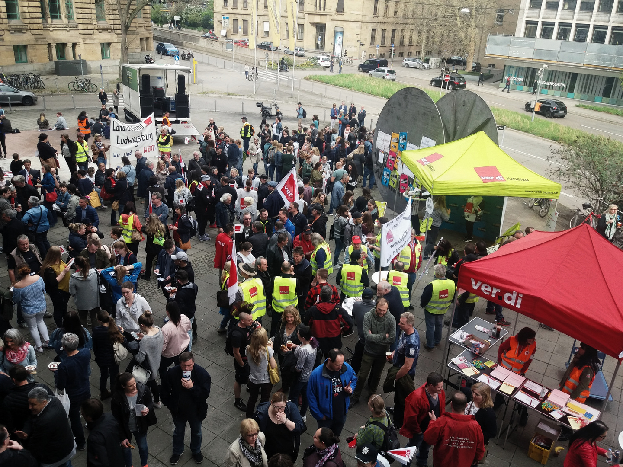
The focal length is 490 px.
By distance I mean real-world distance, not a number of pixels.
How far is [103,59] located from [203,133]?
23874mm

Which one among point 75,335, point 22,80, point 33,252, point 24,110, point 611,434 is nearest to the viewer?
point 75,335

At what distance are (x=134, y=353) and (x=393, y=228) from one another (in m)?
4.83

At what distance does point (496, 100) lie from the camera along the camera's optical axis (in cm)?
4409

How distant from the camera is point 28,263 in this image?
8719mm

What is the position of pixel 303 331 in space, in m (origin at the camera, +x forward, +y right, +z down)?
(6.21, -0.10, 1.24)

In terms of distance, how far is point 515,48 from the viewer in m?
50.1

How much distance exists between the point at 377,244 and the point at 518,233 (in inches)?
119

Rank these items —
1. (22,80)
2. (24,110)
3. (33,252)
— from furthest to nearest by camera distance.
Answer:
(22,80), (24,110), (33,252)

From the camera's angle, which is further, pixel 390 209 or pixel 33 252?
pixel 390 209

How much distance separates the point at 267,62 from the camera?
180 ft

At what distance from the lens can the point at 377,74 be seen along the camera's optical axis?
2045 inches

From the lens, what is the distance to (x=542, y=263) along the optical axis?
7148 millimetres

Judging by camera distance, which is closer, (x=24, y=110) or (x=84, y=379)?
(x=84, y=379)

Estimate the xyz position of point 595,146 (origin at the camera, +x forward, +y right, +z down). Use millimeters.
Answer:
(15844, 9118, -2798)

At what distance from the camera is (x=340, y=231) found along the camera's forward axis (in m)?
11.1

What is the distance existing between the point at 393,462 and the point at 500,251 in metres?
3.61

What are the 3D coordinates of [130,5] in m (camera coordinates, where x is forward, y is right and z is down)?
(38.06, -14.00, -17.60)

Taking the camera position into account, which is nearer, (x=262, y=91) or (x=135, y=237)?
(x=135, y=237)

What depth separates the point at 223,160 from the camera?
52.6ft

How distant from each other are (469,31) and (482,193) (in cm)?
5560

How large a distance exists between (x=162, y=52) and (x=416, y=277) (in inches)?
2195

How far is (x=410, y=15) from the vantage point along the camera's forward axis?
252ft
